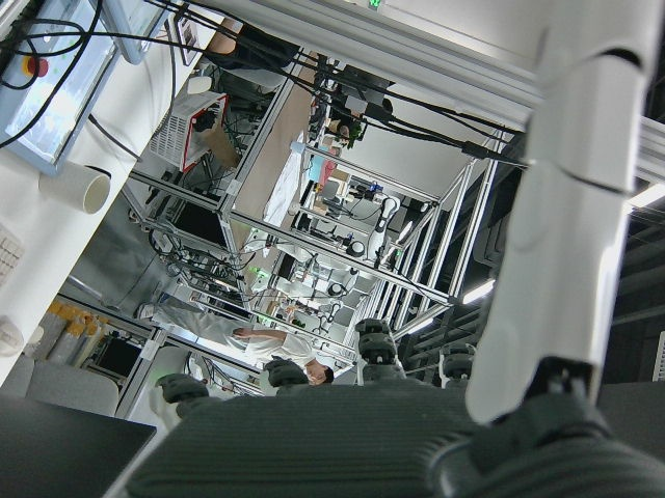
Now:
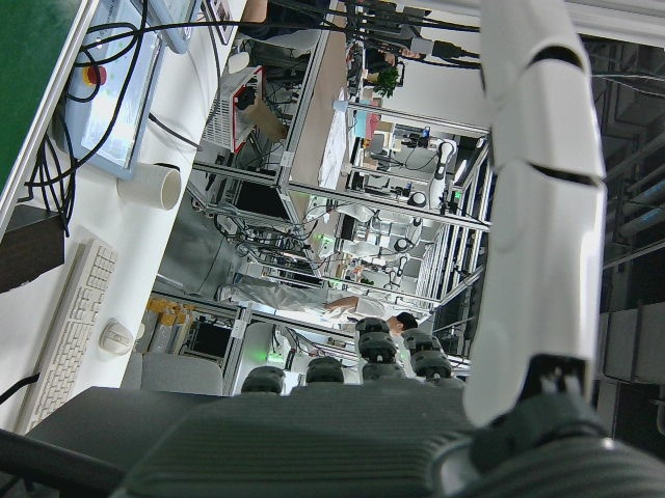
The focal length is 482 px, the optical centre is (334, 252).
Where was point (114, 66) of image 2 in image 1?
[60, 62]
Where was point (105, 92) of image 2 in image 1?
[44, 85]
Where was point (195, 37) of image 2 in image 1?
[155, 53]
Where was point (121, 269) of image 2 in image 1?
[25, 265]
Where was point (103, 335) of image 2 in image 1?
out of view
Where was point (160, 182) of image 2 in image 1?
[86, 184]
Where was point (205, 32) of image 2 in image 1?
[166, 50]
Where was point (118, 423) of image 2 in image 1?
out of view
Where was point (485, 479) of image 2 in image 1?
on the gripper
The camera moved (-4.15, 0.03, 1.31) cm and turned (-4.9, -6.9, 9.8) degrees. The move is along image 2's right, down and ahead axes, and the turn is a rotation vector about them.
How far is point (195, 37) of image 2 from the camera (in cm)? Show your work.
Match in image 1: (155, 53)
Lens distortion: small
Without the rotation = (155, 53) rotated by (4.9, 6.9, -9.8) degrees = (179, 41)
Disparity in x = 179 - 195 = -16 px
Pixels from centre = 179 - 334 = -155 px
Depth = (focal length * move right - pixels from centre * move ahead) / disparity = (482 * (-4.15) - (-155) * 1.31) / (-16) = (-2000.3 - (-203.05)) / (-16) = -1797.25 / (-16) = 112.3 cm
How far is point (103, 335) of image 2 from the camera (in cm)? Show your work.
Match in image 1: out of view, so can't triangulate
Depth by eye ~ 99.8 cm
